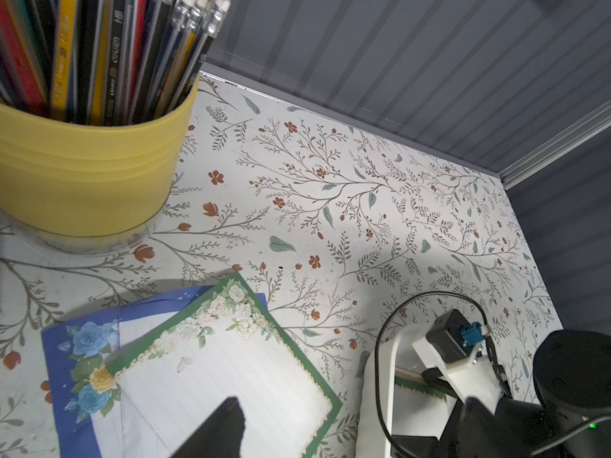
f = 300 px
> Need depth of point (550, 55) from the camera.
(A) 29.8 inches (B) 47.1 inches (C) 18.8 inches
(C) 18.8 inches
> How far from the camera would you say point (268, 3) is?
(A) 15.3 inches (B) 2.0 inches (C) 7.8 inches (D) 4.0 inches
(A) 15.3 inches
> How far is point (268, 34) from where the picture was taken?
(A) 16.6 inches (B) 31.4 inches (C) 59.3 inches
(A) 16.6 inches
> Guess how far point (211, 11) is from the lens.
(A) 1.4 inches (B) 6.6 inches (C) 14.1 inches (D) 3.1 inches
(B) 6.6 inches
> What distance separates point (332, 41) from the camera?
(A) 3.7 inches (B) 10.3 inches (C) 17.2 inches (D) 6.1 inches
(C) 17.2 inches
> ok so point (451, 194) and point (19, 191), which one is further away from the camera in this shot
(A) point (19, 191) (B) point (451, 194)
(B) point (451, 194)
